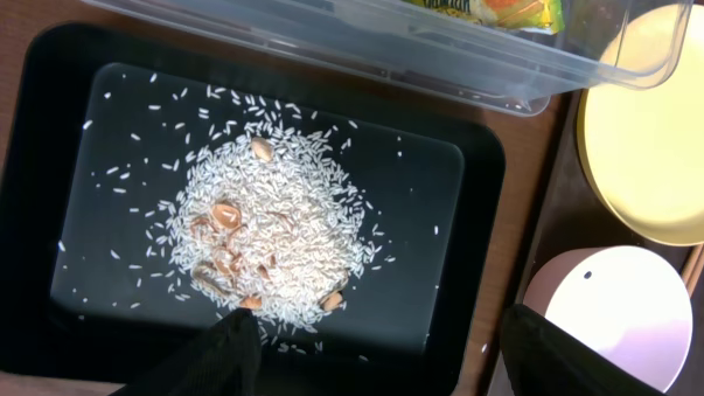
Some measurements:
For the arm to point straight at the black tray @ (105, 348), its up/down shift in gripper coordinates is 11.8 cm down.
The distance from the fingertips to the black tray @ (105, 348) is 22.6 cm.
